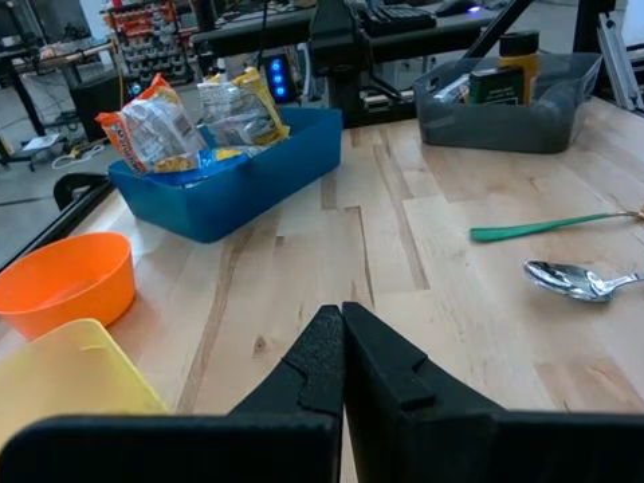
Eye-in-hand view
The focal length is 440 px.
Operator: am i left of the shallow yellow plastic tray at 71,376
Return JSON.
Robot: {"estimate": false}
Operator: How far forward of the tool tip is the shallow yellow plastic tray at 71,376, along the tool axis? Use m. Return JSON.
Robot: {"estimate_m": 0.122}
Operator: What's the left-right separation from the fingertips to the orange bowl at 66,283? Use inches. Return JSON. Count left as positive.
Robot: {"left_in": 9.1}
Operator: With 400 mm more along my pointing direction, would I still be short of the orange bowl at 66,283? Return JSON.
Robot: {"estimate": false}
